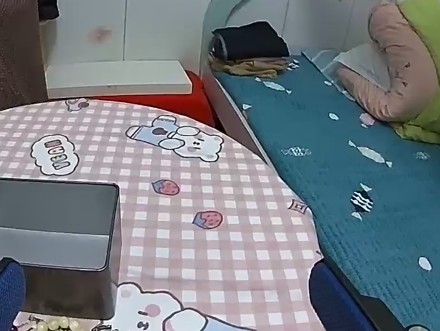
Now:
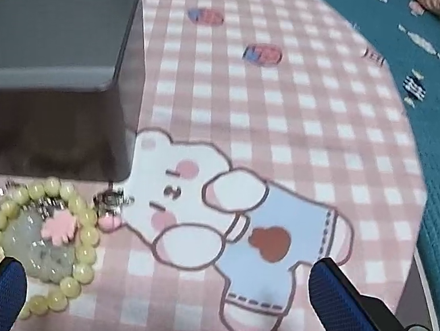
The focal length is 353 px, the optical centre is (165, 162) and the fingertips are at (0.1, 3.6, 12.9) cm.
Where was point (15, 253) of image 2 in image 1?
out of view
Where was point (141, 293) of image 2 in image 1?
out of view
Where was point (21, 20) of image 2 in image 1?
[31, 198]
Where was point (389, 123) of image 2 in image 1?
[304, 262]
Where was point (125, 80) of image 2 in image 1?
[110, 260]
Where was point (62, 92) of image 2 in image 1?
[71, 269]
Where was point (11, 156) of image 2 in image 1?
[30, 300]
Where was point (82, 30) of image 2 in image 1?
[76, 210]
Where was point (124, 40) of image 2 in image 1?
[108, 235]
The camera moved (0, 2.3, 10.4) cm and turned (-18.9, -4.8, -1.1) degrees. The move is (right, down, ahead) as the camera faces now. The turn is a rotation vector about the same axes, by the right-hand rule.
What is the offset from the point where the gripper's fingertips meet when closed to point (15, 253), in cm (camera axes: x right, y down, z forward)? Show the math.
Same point in image 1: out of view, so can't triangulate
Estimated depth ≈ 16.2 cm
Right of the camera ≈ -7.6 cm
Down from the camera ≈ 4.6 cm
From the fingertips = (right, down, depth) − fingertips = (-7.6, 4.6, 16.2) − (0.1, 3.6, 12.9) = (-7.7, 1.0, 3.3) cm
Between the fingers? no
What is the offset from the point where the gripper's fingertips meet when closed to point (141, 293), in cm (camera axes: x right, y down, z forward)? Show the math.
Same point in image 1: out of view, so can't triangulate
Estimated depth ≈ 15.4 cm
Right of the camera ≈ -1.1 cm
Down from the camera ≈ 6.0 cm
From the fingertips = (right, down, depth) − fingertips = (-1.1, 6.0, 15.4) − (0.1, 3.6, 12.9) = (-1.2, 2.4, 2.5) cm
Between the fingers? no
